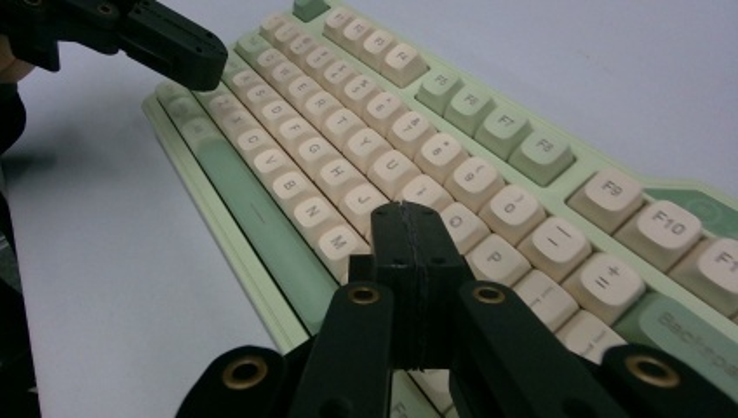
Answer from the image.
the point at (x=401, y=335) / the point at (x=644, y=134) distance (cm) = 18
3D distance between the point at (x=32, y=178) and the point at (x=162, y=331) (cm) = 16
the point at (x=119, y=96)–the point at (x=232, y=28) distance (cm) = 10
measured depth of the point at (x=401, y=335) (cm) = 8
